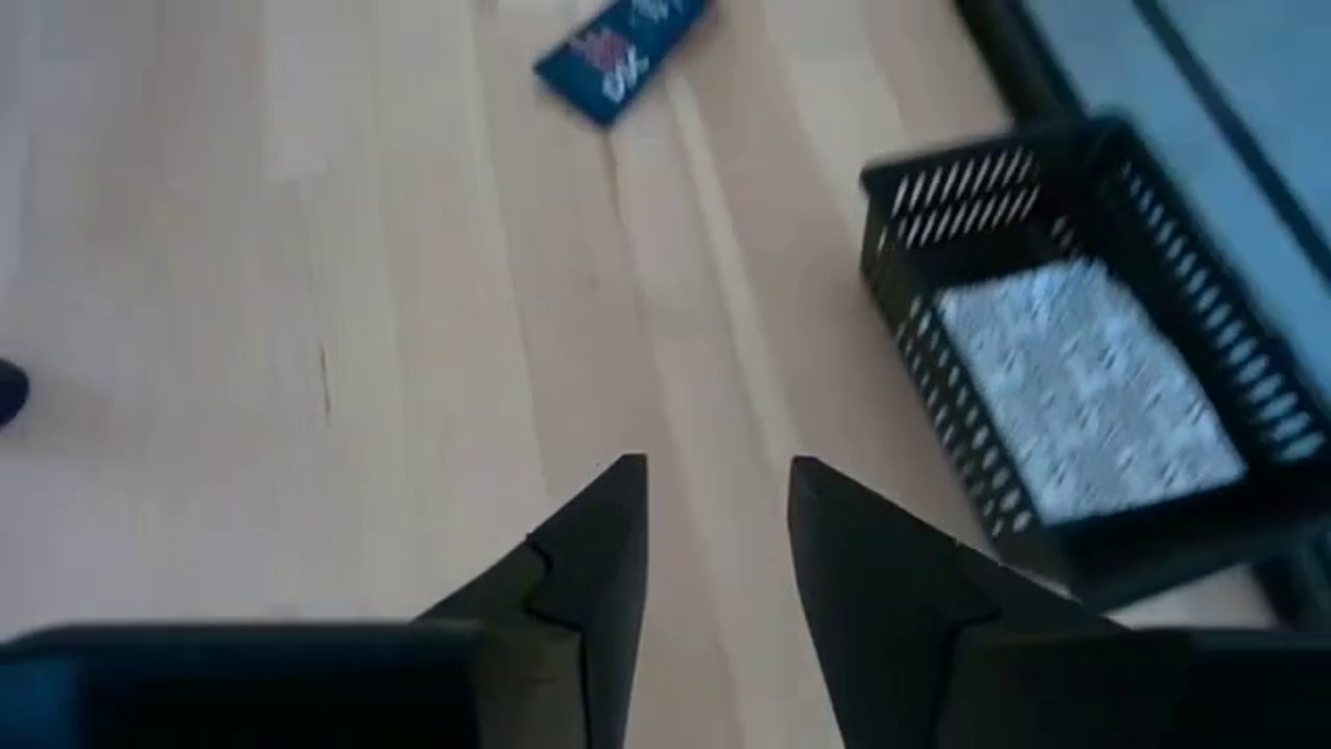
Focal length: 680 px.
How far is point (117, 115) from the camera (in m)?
0.291
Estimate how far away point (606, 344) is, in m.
0.262
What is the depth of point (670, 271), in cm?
27.6
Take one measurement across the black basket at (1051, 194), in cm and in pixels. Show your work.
Real size ≈ 15.4 cm
Edge pixels: (999, 138), (1200, 572)
Size in pixels = √((1200 - 999)² + (572 - 138)²) = 478 px
